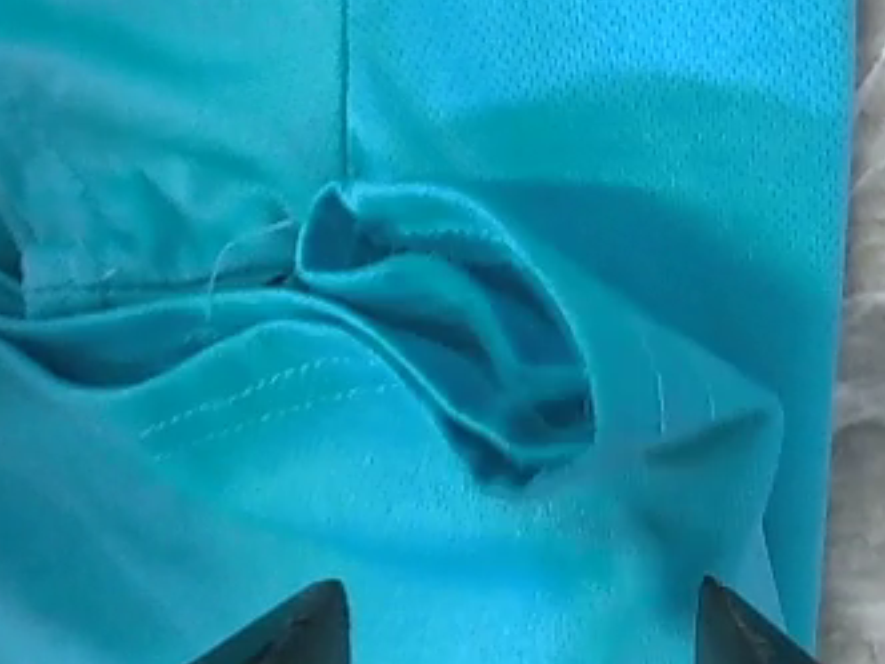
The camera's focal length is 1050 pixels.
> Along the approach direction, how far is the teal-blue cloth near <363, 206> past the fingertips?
About 64 millimetres, forward only.
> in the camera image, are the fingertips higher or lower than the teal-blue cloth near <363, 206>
The fingertips are lower in the camera image.
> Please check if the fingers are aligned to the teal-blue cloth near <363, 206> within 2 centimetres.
no
